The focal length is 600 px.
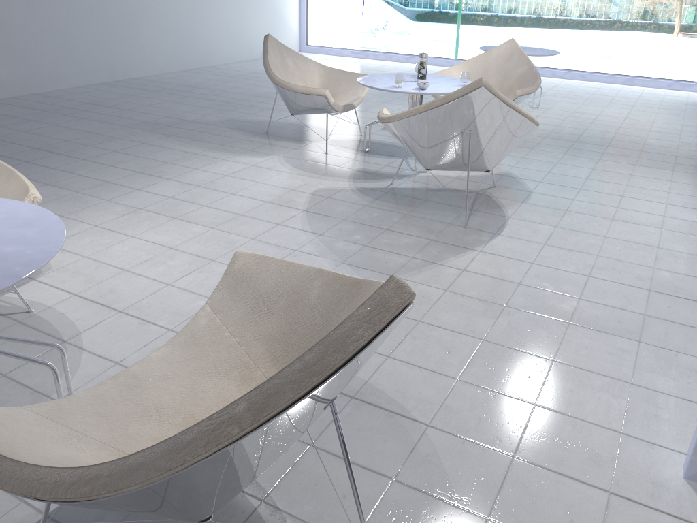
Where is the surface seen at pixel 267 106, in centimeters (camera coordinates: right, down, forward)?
(-79, -151, 588)

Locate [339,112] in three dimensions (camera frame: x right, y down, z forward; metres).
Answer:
(-0.07, -1.09, 4.41)

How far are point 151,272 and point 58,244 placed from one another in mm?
1055

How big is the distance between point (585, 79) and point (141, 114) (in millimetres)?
5846

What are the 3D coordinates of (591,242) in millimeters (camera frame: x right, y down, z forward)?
(1228, -98, 3056)

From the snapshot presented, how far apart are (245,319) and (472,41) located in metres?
9.79

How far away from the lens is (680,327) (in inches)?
91.1

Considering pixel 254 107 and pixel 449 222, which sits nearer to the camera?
pixel 449 222

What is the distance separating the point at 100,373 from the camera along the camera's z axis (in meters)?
1.93

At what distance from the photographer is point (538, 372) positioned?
2.02 meters

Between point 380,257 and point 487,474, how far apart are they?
1358 millimetres

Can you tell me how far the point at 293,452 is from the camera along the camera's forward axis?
1.64 meters

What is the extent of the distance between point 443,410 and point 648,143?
4.14 meters

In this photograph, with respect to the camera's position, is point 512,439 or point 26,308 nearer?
point 512,439

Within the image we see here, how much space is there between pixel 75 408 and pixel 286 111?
474 centimetres

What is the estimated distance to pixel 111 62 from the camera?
269 inches

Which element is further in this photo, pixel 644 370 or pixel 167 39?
pixel 167 39

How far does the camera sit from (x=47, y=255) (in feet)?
4.85

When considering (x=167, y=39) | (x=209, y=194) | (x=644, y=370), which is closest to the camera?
(x=644, y=370)

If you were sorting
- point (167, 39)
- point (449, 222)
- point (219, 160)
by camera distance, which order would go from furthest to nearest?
point (167, 39) > point (219, 160) > point (449, 222)

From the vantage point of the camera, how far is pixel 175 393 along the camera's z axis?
1407mm

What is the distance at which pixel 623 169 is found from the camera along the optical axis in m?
4.29

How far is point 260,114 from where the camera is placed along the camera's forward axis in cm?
555
